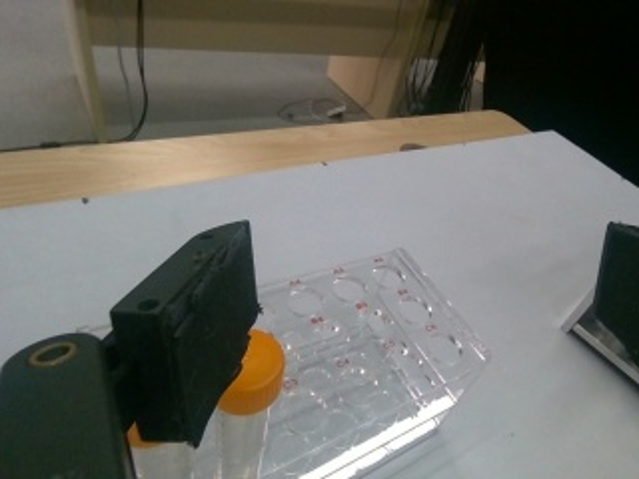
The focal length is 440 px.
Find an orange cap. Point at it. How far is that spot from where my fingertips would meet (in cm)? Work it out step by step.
Where the fingertips would meet: pixel (419, 247), depth: about 11.2 cm
Orange cap: pixel (250, 394), depth: about 11.3 cm
Forward = object depth - fingertip depth = 11.3 - 11.2 = 0.1 cm
Right of the fingertips: about -4.4 cm
Down from the fingertips: about 3.8 cm
Straight-line distance = sqrt(forward^2 + right^2 + down^2) = sqrt(0.1^2 + (-4.4)^2 + 3.8^2) = 5.8 cm
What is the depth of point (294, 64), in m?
2.370
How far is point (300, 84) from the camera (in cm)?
220.1
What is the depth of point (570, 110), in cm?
127.0
